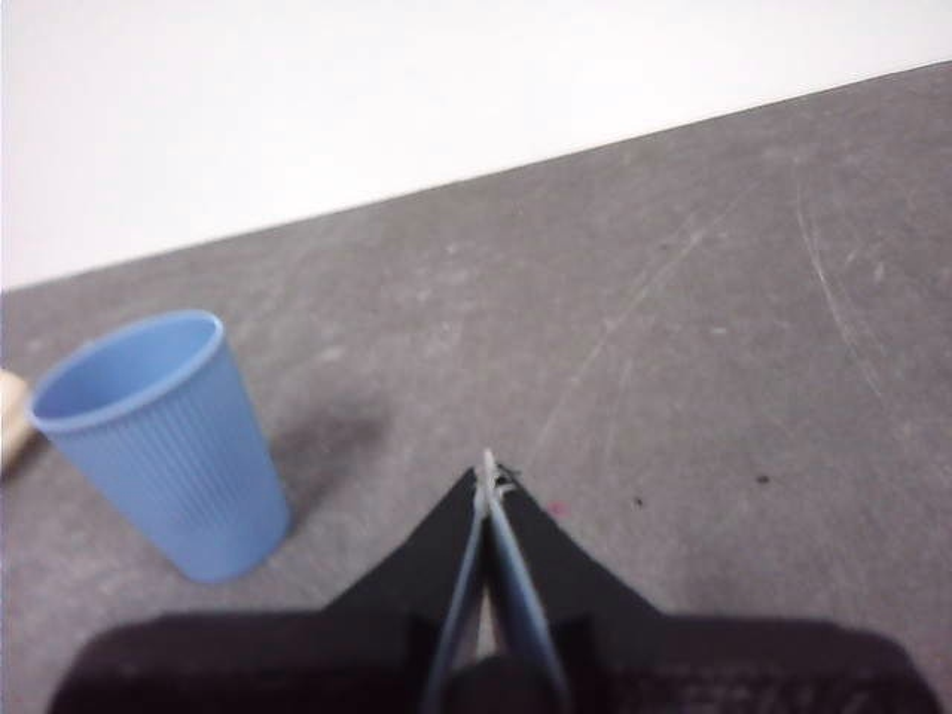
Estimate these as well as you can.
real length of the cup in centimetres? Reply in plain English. Taking its longest dimension, the cup measures about 12.4 cm.
